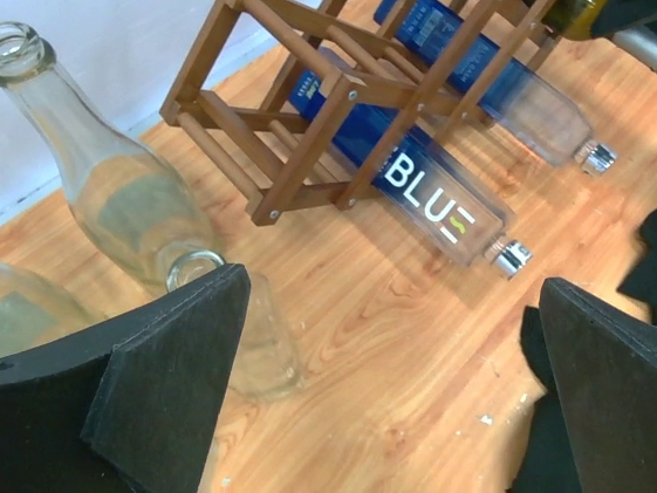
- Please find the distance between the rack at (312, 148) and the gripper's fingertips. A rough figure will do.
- Roughly 8 inches.
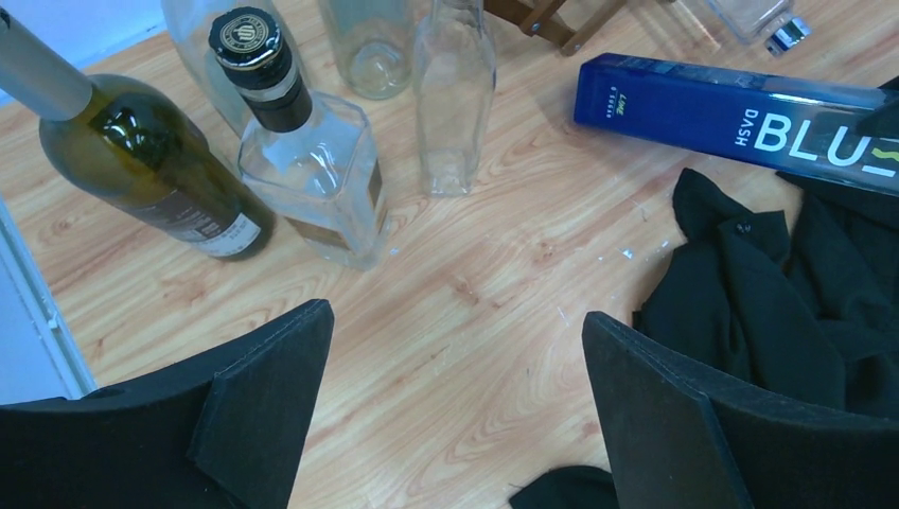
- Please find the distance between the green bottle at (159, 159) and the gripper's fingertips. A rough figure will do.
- Roughly 9 inches.
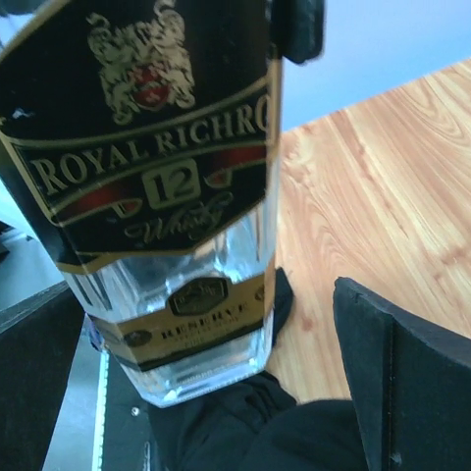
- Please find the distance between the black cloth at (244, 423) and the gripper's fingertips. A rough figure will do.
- Roughly 11 inches.
